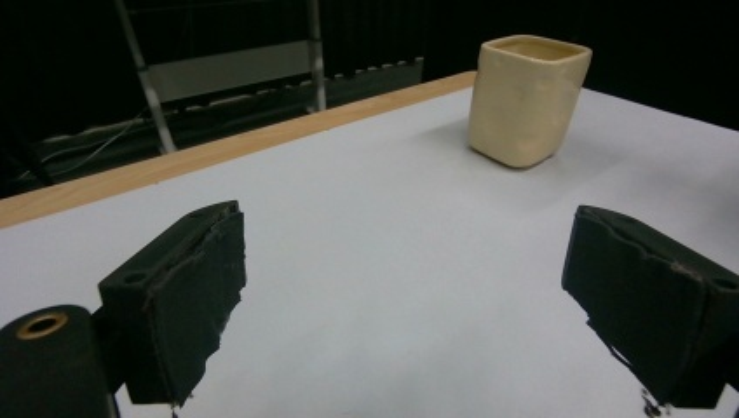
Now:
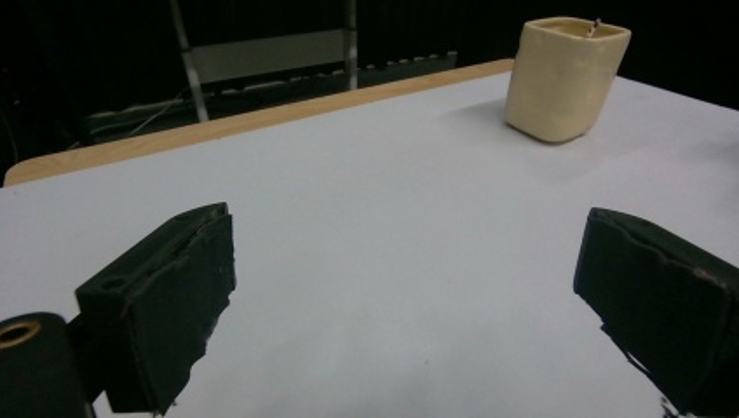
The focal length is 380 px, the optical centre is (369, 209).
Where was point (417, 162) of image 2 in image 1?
[376, 200]
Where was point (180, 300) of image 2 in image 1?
on the gripper
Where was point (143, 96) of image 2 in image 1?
[101, 117]
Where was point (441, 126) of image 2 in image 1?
[403, 154]
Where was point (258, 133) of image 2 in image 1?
[203, 173]
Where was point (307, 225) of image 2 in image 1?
[252, 288]
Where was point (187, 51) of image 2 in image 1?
[143, 70]
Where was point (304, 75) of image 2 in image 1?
[271, 88]
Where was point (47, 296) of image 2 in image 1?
out of view
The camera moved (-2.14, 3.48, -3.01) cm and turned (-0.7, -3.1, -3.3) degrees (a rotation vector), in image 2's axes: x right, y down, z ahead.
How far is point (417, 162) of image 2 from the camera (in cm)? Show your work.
Match in image 1: (376, 200)
Lens distortion: small
Corrected for the turn = (376, 200) rotated by (0.7, 3.1, 3.3) degrees = (397, 196)
Parallax in y = 196 - 162 = 34 px
Pixels from centre = 196 - 209 = -13 px
Depth = (focal length * move down - pixels from centre * move ahead) / parallax = (380 * 3.48 - (-13) * (-3.01)) / 34 = (1322.4 - 39.13) / 34 = 1283.27 / 34 = 37.7 cm
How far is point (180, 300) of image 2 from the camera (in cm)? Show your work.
Match in image 1: it moves with the camera, so can't triangulate
Estimated depth: about 6.6 cm
